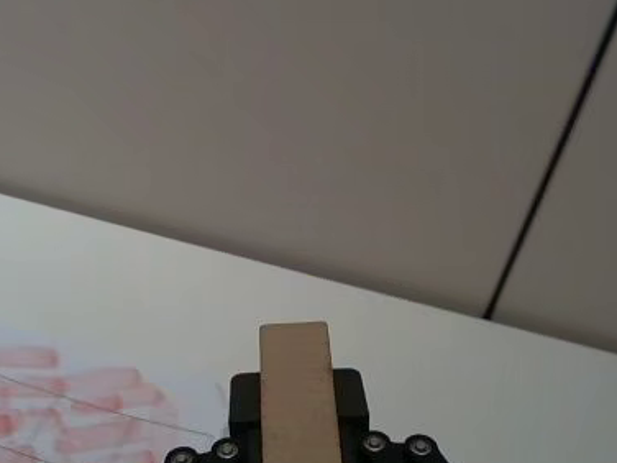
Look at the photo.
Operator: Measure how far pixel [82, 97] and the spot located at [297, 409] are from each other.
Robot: ~0.309 m
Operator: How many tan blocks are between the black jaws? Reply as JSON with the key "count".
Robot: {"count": 1}
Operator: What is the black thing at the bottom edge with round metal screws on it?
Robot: Part of a robot gripper
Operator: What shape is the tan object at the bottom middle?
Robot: It is a long rectangular block.
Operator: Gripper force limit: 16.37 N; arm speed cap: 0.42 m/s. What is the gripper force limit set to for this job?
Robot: 16.37 N
